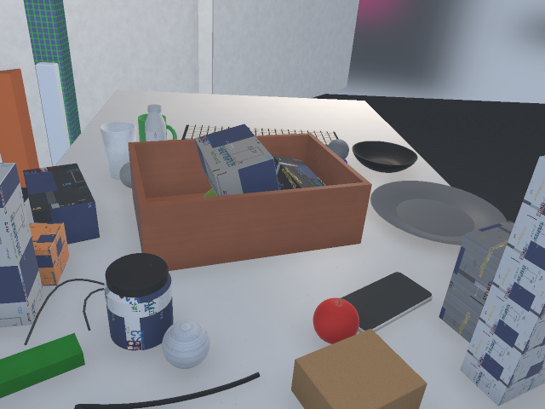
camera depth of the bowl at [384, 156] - 119.3 cm
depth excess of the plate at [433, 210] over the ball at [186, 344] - 43.5 cm
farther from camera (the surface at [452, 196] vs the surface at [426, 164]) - The surface at [426, 164]
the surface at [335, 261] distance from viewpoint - 76.7 cm
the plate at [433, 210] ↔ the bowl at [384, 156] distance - 28.2 cm
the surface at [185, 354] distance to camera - 51.5 cm
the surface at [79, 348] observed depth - 53.4 cm
